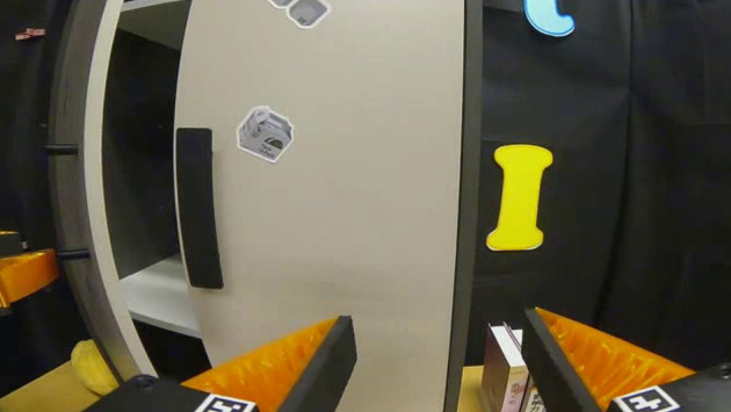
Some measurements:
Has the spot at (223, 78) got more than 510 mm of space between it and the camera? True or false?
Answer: false
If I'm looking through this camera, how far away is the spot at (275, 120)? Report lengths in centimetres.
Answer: approx. 29.5 cm
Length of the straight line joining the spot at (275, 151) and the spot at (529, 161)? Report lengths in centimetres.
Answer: approx. 83.3 cm
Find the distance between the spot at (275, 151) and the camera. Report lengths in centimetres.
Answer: approx. 30.1 cm
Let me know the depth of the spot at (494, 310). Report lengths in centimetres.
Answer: approx. 102.8 cm
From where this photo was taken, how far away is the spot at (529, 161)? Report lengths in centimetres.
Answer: approx. 94.4 cm
